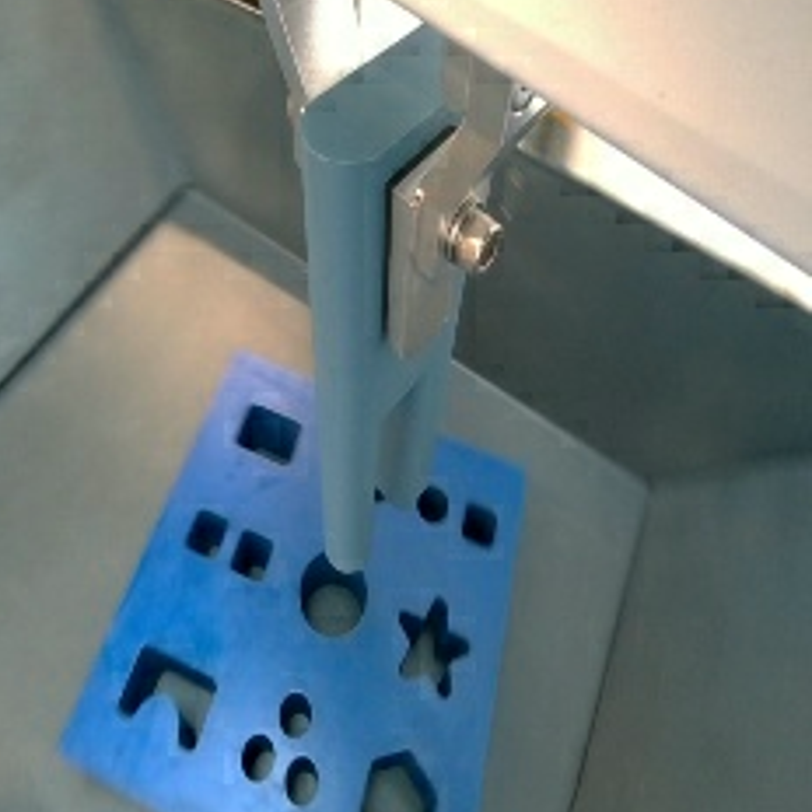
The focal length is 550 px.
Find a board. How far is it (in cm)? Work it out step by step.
Location: (250, 645)
Endpoints: (140, 562), (490, 705)
Size in the image = √((490 − 140)² + (705 − 562)²) = 378 px
Actual size ≈ 22.7 cm
Depth = focal length × actual size / size in the image = 550 × 22.7 / 378 = 33.0 cm
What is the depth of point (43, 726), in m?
0.35
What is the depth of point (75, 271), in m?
0.50
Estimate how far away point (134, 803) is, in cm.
33.6
